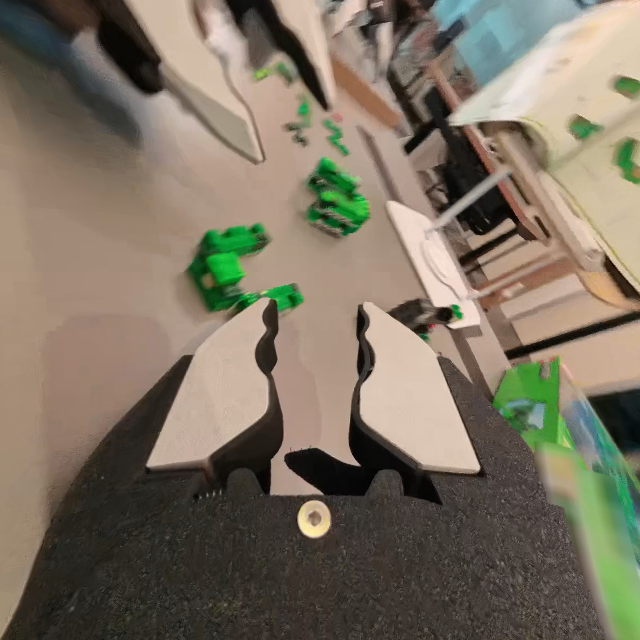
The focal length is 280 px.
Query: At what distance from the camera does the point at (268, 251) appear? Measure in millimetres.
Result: 231
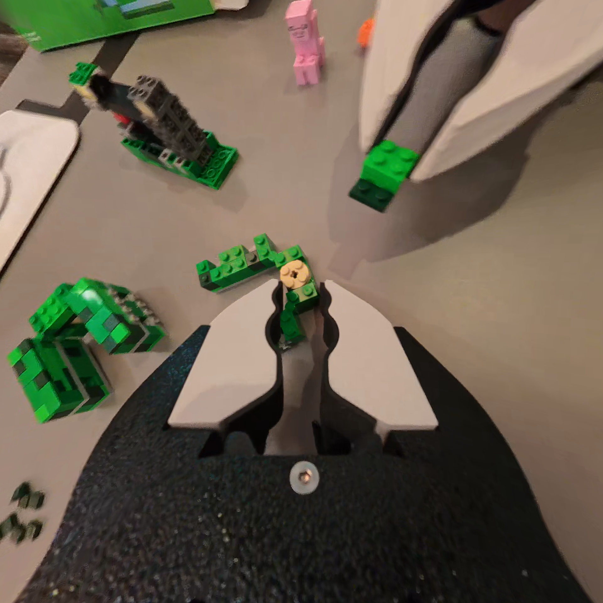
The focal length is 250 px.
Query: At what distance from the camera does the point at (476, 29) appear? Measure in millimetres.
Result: 162
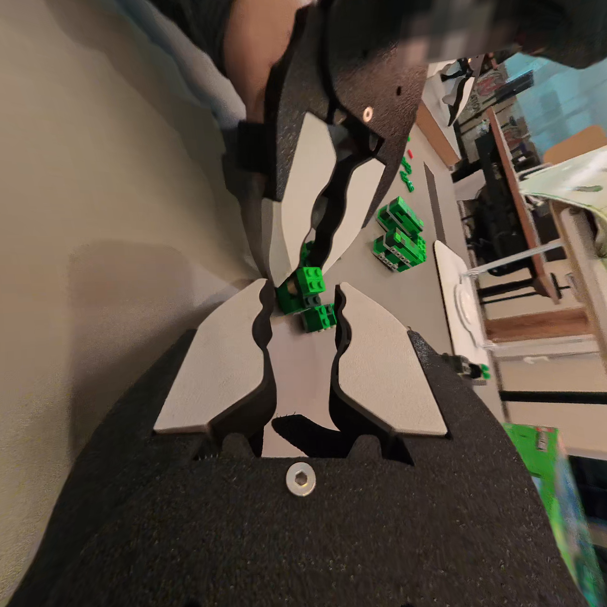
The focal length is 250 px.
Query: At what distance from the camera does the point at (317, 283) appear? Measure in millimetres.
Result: 160
